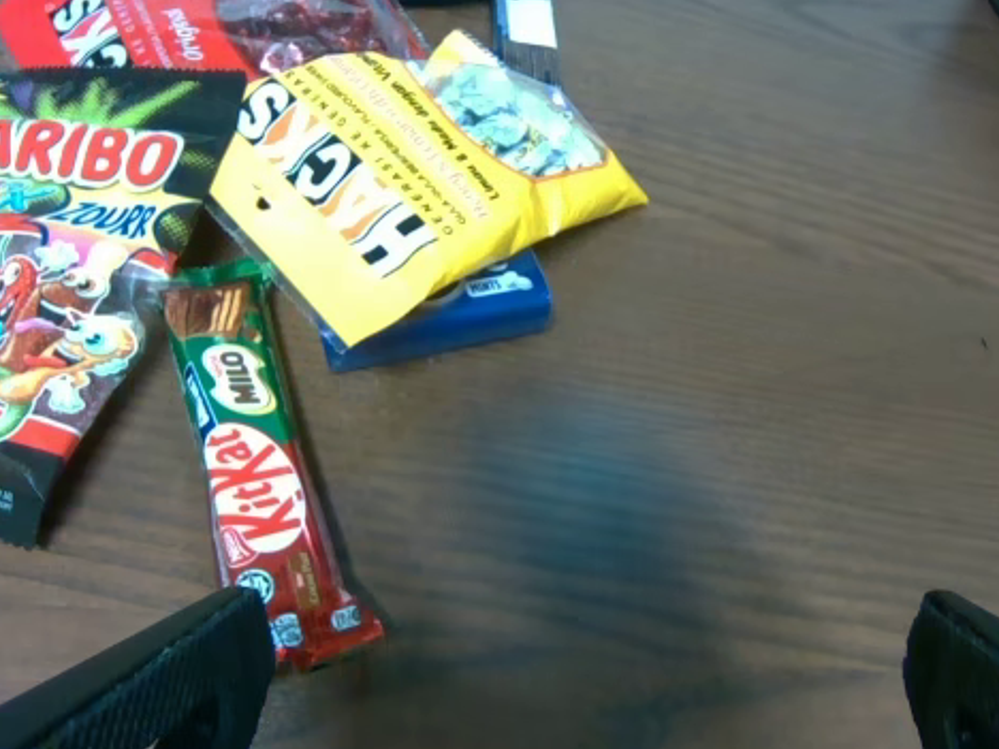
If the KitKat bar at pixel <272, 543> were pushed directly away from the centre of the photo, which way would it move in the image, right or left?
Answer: left
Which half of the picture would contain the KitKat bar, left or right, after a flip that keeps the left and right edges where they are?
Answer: left
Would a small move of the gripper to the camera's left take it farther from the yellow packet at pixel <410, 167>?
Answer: no
